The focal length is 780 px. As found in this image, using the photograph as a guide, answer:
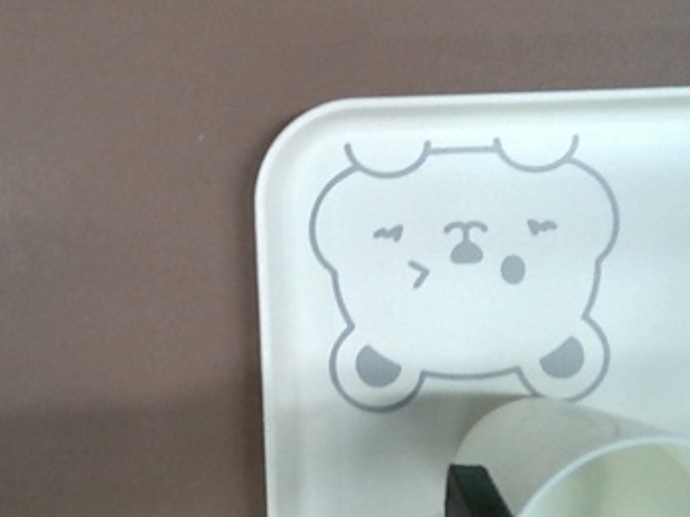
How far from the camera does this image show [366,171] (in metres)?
0.260

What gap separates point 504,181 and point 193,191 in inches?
4.10

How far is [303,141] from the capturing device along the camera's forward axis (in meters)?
0.255

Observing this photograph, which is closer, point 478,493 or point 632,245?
point 478,493

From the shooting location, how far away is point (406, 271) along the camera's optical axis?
26.3cm

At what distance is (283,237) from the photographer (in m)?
0.258

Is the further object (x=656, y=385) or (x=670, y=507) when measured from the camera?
(x=656, y=385)

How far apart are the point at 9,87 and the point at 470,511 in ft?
0.665

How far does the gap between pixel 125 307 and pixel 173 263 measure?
22 mm

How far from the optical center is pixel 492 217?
0.871 feet

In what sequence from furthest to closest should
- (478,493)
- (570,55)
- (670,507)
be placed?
(570,55), (670,507), (478,493)

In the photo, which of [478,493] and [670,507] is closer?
[478,493]

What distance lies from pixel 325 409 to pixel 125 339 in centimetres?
7.1

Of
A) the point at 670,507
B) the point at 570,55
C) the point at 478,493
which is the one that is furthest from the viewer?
the point at 570,55

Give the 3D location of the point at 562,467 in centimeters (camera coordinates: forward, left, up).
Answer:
(19.5, -5.1, -5.0)

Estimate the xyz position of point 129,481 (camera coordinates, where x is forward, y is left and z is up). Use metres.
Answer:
(0.261, 0.073, -0.075)

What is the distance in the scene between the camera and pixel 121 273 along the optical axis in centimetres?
25.7

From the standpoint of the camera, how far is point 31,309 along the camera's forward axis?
0.254 meters

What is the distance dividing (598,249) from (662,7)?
86mm

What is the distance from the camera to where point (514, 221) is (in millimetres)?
266

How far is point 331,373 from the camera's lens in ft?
0.861

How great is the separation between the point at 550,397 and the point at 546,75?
0.109m

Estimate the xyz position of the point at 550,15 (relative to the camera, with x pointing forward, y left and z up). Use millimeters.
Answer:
(267, -69, 83)
